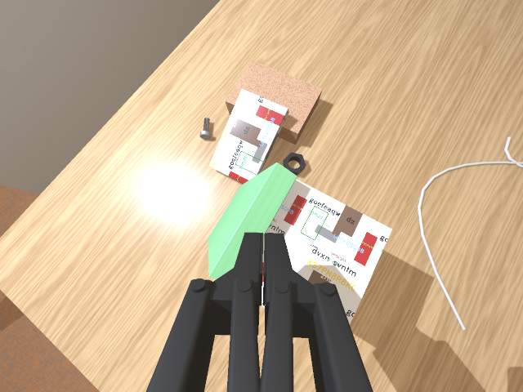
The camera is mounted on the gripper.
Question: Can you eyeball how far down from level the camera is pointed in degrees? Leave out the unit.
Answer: 76

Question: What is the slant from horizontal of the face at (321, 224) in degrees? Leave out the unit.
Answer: 0

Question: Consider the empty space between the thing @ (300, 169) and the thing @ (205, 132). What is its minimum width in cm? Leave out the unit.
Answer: 10.7

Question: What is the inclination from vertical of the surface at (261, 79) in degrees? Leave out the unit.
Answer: 90

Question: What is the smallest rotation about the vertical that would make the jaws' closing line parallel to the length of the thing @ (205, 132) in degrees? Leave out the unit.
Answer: 90

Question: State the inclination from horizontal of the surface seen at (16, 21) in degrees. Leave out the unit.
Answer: 90

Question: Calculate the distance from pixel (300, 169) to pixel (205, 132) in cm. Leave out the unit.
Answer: 13.7

